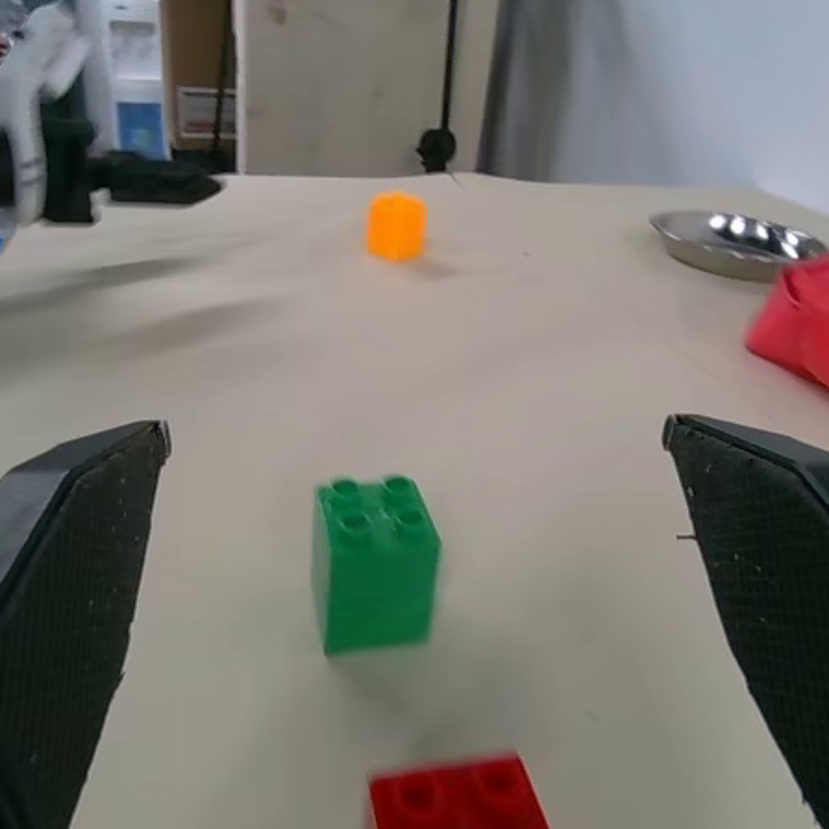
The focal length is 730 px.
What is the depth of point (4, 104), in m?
0.375
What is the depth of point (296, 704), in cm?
19.7
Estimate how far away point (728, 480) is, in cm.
8.9
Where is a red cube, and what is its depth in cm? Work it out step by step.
Position in the image: (459, 800)
Endpoints: (369, 791), (535, 791)
Apparent size = 535 - 369 = 166 px
Real size ~ 3.3 cm
Distance = focal length * real size / apparent size = 730 * 3.3 / 166 = 14.5 cm
